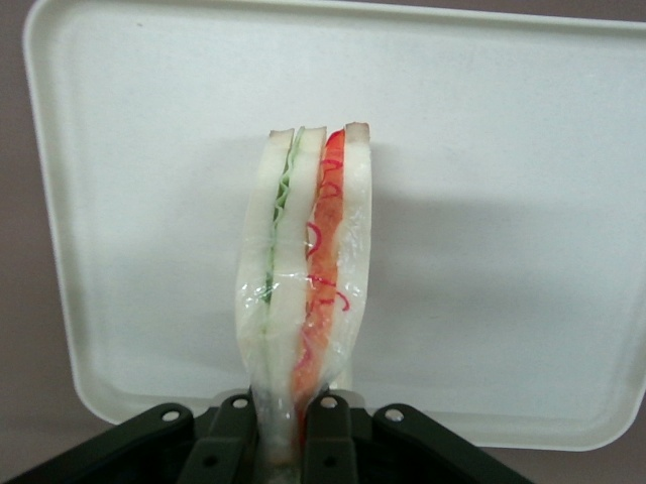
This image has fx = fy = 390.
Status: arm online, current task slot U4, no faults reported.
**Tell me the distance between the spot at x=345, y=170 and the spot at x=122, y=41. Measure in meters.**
0.146 m

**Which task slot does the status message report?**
The current task slot is U4.

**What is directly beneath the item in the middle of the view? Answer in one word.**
Tray

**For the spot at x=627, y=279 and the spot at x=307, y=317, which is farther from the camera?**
the spot at x=627, y=279

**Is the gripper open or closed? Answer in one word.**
Closed

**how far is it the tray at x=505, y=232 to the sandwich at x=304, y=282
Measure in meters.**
0.152 m

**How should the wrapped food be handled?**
Hold it gently so that the soft bread and filling don't get squashed.

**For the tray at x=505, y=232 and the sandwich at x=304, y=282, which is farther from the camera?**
the tray

